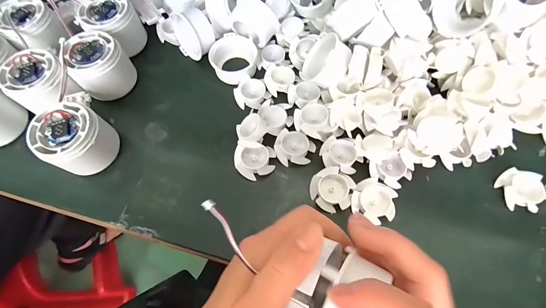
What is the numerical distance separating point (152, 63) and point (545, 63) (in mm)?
417

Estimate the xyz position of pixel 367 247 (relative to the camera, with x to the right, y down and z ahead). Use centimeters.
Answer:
(5.2, 5.1, 15.3)

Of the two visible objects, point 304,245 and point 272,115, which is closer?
point 304,245

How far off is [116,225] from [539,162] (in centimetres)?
41.6

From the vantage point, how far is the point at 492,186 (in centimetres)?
27.1

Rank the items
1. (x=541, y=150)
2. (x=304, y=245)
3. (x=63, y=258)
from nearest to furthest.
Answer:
(x=304, y=245) < (x=541, y=150) < (x=63, y=258)

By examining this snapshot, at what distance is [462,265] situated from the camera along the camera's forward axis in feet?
0.793

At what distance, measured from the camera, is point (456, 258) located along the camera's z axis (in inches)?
9.61

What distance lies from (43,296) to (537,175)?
2.761 ft

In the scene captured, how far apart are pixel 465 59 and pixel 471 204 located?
146 mm

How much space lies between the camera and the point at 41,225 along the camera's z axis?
1.586ft

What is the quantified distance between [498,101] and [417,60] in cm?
8.9

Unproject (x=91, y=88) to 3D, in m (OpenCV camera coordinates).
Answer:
(-0.187, -0.067, 0.284)

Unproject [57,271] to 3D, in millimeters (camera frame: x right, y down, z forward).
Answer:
(-715, 390, 918)

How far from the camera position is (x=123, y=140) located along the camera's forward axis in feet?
0.959

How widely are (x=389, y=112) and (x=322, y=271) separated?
0.183 meters

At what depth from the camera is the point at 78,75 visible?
0.278m

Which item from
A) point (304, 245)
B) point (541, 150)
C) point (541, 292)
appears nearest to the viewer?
point (304, 245)

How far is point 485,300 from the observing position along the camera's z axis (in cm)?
22.9

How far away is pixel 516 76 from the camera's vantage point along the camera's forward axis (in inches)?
10.64

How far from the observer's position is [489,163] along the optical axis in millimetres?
276

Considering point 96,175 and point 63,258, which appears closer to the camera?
point 96,175
